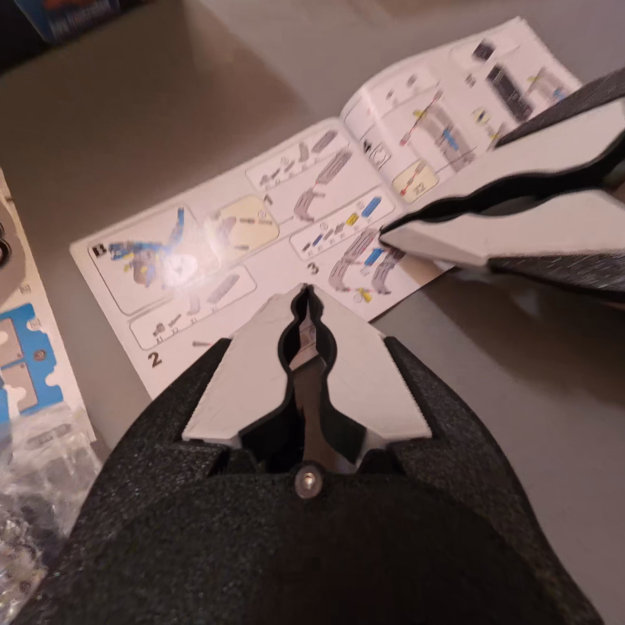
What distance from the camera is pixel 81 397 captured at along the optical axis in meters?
0.138

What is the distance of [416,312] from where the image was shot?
0.163 metres

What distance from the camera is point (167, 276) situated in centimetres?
14.9

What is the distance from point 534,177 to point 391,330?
9.5 cm

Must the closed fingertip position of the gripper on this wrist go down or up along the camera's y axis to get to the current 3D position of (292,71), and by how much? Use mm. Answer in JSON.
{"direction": "up", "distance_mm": 154}

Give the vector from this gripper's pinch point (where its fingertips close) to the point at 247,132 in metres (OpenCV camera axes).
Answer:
(-0.043, -0.104, 0.020)

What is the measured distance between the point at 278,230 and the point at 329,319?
81 mm

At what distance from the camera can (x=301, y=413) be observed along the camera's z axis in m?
0.147

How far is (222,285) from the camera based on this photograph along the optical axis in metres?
0.150

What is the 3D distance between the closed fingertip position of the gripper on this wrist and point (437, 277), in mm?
81

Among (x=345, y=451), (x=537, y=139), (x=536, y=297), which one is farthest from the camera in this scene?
(x=536, y=297)

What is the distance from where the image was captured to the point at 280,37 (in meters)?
0.188

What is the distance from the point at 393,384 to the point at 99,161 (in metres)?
0.208

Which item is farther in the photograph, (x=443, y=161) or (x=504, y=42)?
(x=504, y=42)

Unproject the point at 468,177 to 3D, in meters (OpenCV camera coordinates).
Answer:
(0.076, -0.066, 0.127)

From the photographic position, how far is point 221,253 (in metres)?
0.153

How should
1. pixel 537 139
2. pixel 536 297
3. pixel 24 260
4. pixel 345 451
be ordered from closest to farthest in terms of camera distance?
1. pixel 345 451
2. pixel 537 139
3. pixel 24 260
4. pixel 536 297

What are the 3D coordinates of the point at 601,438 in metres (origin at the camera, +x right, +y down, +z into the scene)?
(0.176, 0.077, 0.160)

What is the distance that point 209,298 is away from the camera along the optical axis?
0.148 metres

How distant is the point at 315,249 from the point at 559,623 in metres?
0.153

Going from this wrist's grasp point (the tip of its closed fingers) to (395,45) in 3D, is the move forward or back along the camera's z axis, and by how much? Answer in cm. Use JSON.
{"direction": "forward", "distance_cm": 4.3}

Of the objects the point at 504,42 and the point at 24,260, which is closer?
the point at 24,260

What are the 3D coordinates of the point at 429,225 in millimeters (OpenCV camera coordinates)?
(60, -44, 134)

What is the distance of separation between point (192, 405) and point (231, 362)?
0.017 meters

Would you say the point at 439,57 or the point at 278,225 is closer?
the point at 278,225

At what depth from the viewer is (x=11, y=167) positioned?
154mm

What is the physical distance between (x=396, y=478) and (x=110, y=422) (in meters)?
0.152
